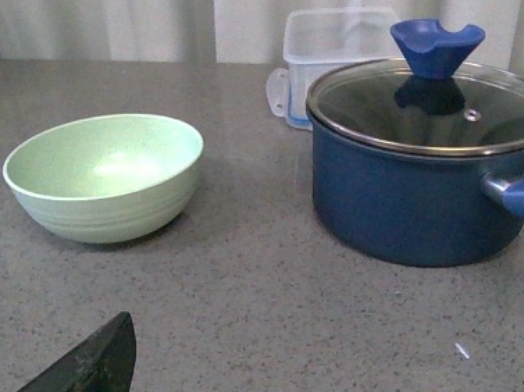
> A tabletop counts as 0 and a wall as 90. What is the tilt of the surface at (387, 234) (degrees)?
~84 deg
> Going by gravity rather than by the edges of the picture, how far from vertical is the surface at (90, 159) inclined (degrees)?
~28 deg
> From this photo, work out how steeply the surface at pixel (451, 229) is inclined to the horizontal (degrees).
~84 deg
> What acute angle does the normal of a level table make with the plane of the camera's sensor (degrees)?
~30 deg
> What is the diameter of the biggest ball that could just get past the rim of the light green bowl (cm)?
~12.7 cm
